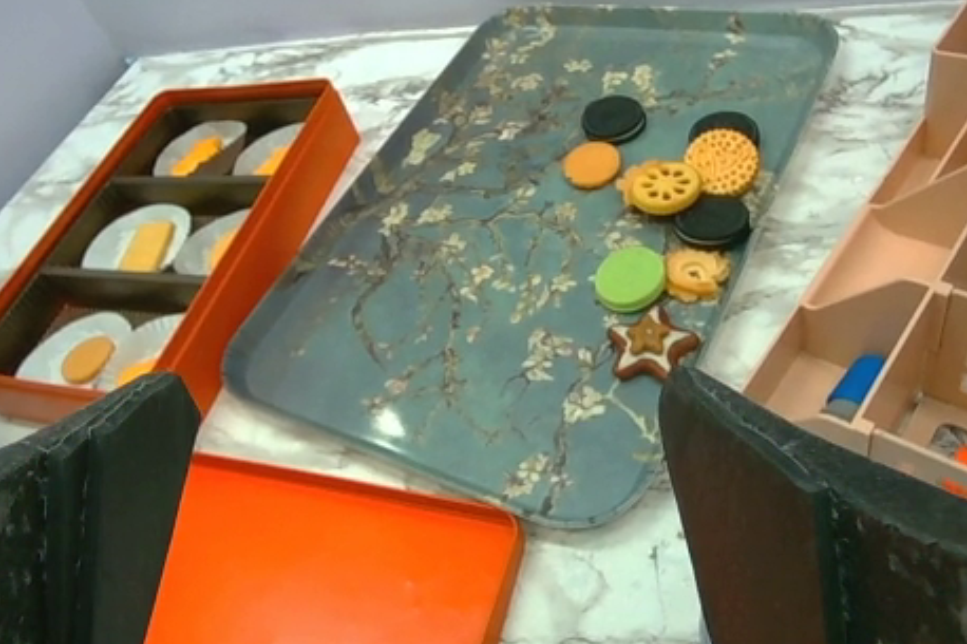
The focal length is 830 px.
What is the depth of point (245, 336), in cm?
58.0
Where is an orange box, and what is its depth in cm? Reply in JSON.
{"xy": [51, 290], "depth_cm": 66.2}
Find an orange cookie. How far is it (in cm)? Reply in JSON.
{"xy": [727, 159], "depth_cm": 53.7}
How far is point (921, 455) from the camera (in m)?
0.32
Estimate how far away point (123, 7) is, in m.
0.95
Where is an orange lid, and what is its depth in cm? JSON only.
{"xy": [328, 613], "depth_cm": 43.9}
